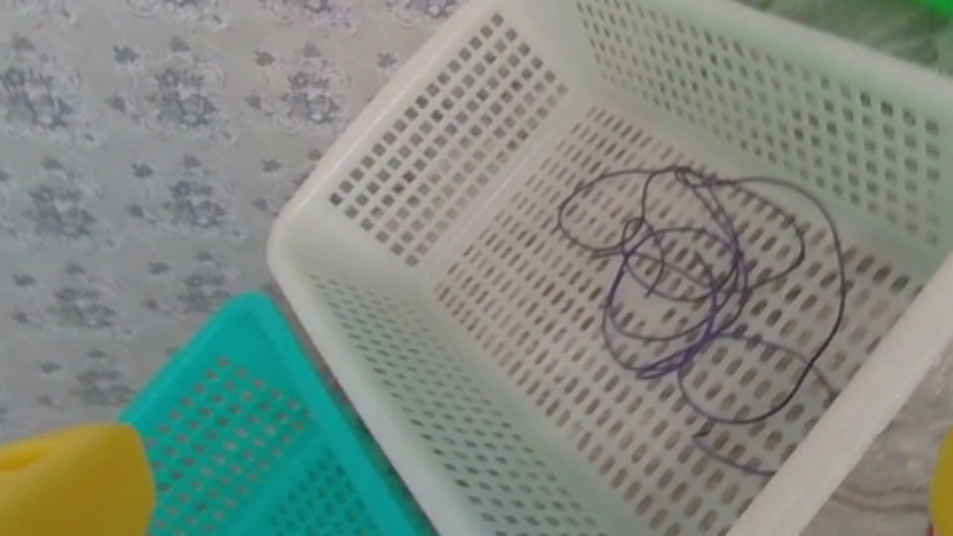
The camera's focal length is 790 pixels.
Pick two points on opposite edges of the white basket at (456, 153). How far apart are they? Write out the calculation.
Physical span ≈ 26.4 cm
Edge pixels: (427, 514), (813, 31)
Apparent span = √((813 - 427)² + (514 - 31)²) = 618 px
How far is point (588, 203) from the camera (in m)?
0.50
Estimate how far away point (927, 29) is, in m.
0.45
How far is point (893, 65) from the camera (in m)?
0.32
